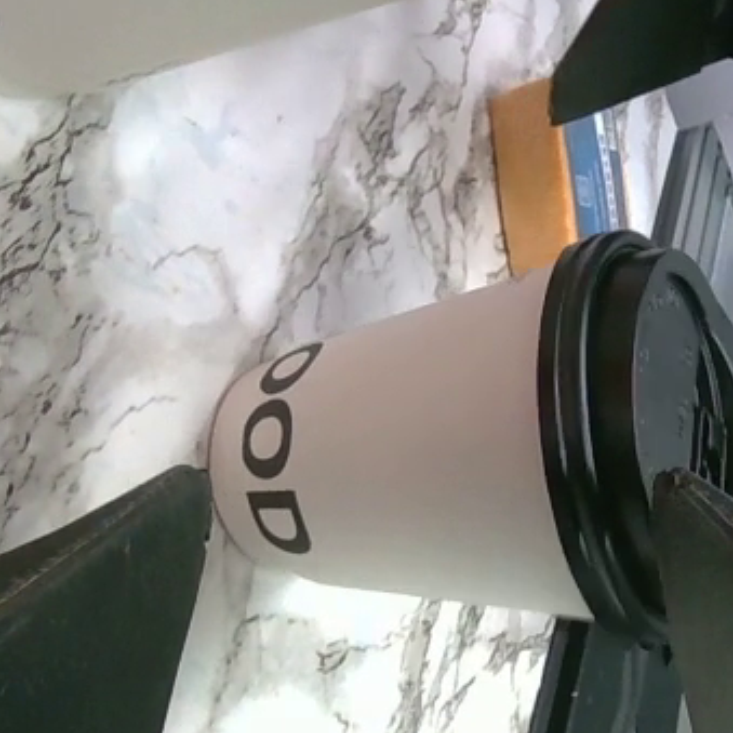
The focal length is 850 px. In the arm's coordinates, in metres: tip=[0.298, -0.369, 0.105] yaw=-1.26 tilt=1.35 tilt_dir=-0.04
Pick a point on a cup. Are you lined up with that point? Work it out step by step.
Cup: at (465, 448)
Going straight down, the gripper lands at: (119, 523)
Error right in the picture: about 0.017 m
Error up in the picture: about 0.011 m
Picture right, in the arm's axes = (cos(yaw), sin(yaw)) = (cos(-1.26), sin(-1.26)) = (0.306, -0.952)
Picture up, in the arm's axes = (-sin(yaw), cos(yaw)) = (0.952, 0.306)
Move = error right * picture right + error up * picture up = 0.017 * (0.306, -0.952) + 0.011 * (0.952, 0.306) = (0.016, -0.013) m
Target = tip + move = (0.298, -0.369) + (0.016, -0.013) = (0.314, -0.382) m
Length of the move = sqrt(0.016^2 + (-0.013)^2) = 0.021 m
Lined up (within 0.02 m)? 0.021 >= 0.02, so no
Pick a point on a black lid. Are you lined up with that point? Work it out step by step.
Black lid: at (647, 392)
Going straight down, the gripper lands at: (119, 523)
Error right in the picture: about 0.030 m
Error up in the picture: about 0.020 m
Picture right, in the arm's axes = (cos(yaw), sin(yaw)) = (cos(-1.26), sin(-1.26)) = (0.306, -0.952)
Picture up, in the arm's axes = (-sin(yaw), cos(yaw)) = (0.952, 0.306)
Move = error right * picture right + error up * picture up = 0.030 * (0.306, -0.952) + 0.020 * (0.952, 0.306) = (0.028, -0.022) m
Target = tip + move = (0.298, -0.369) + (0.028, -0.022) = (0.326, -0.391) m
Length of the move = sqrt(0.028^2 + (-0.022)^2) = 0.036 m
Lined up (within 0.02 m)? 0.036 >= 0.02, so no
